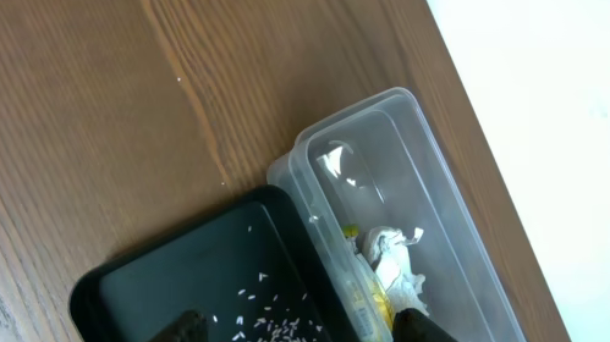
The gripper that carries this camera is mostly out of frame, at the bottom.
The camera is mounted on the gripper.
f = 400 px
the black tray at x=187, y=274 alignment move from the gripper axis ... left 3.7 in, down 5.6 in
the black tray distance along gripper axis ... 8.0 in
